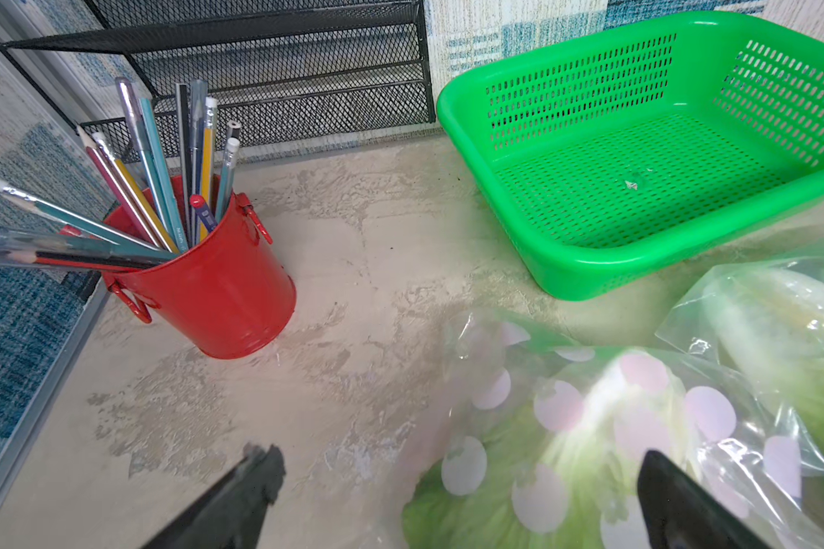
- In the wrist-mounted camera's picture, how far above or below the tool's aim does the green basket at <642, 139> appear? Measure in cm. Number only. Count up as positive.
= 0.5
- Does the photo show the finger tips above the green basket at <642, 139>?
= no
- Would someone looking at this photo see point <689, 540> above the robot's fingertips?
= no
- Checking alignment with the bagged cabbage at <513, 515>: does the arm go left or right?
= right
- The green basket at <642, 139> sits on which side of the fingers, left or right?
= right
